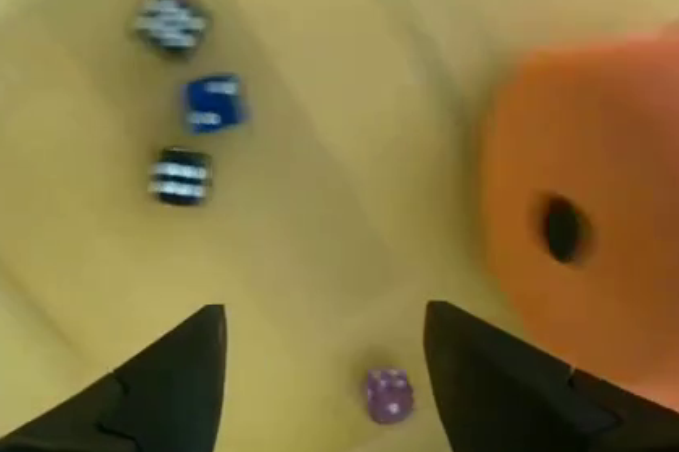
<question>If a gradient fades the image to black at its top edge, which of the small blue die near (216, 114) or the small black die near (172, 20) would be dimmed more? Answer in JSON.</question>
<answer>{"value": "the small black die"}</answer>
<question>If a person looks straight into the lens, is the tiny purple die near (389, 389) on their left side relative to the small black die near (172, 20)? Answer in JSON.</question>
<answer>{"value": "yes"}</answer>
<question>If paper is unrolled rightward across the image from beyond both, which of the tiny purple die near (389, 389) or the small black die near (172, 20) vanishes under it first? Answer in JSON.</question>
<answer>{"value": "the small black die"}</answer>
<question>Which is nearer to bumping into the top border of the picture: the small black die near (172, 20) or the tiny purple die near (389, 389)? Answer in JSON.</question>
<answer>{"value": "the small black die"}</answer>
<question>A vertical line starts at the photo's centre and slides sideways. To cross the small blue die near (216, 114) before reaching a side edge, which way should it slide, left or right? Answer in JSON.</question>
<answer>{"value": "left"}</answer>
